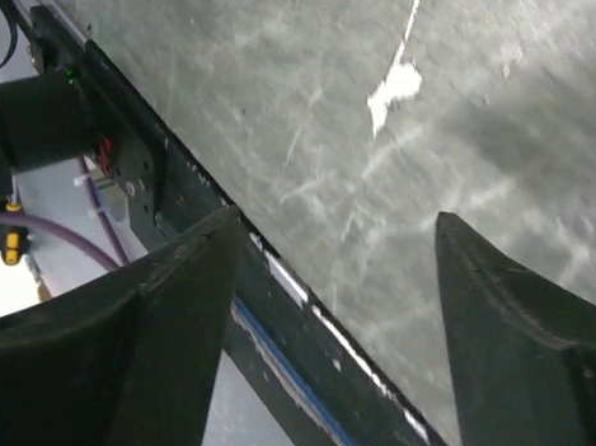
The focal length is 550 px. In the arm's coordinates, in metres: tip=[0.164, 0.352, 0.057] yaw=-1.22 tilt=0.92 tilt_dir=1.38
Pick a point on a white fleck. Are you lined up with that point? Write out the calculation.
White fleck: at (394, 93)
Where the gripper would land if lowered straight down: (449, 168)
Offset right in the image: about -0.024 m
Offset up in the image: about 0.019 m
Image right, in the arm's axes = (cos(yaw), sin(yaw)) = (cos(-1.22), sin(-1.22)) = (0.344, -0.939)
Image up, in the arm's axes = (-sin(yaw), cos(yaw)) = (0.939, 0.344)
Move = offset right * image right + offset up * image up = -0.024 * (0.344, -0.939) + 0.019 * (0.939, 0.344) = (0.010, 0.029) m
New position = tip + move = (0.164, 0.352) + (0.010, 0.029) = (0.174, 0.381) m
Length of the move = sqrt(0.010^2 + 0.029^2) = 0.031 m
Lined up (within 0.02 m)? 0.031 >= 0.02, so no
